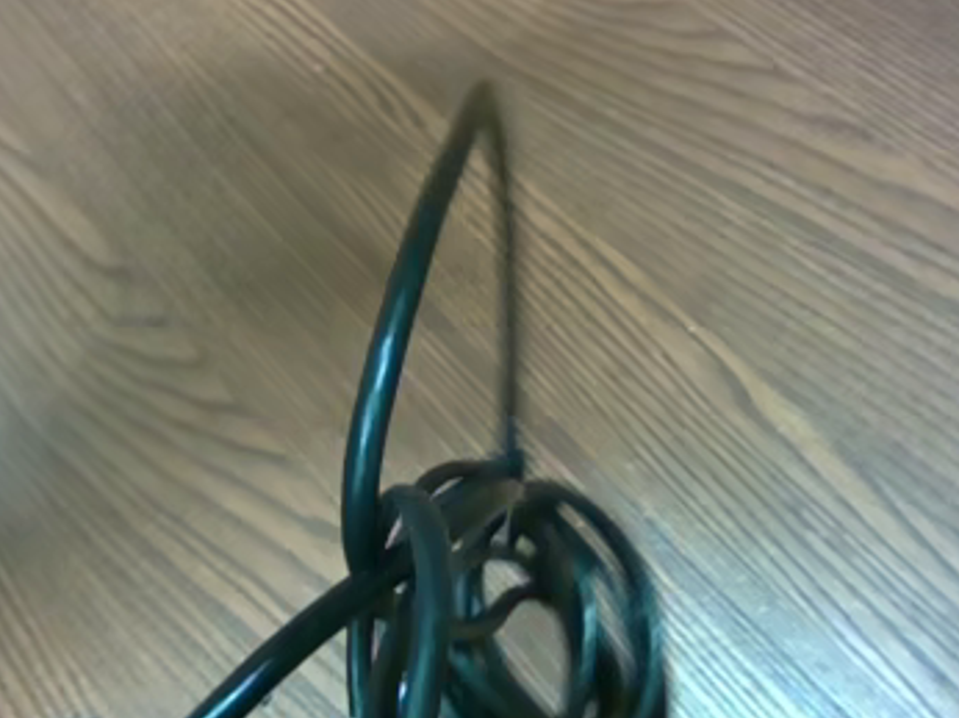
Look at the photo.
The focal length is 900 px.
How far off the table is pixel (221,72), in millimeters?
0 mm
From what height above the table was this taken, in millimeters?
341 mm
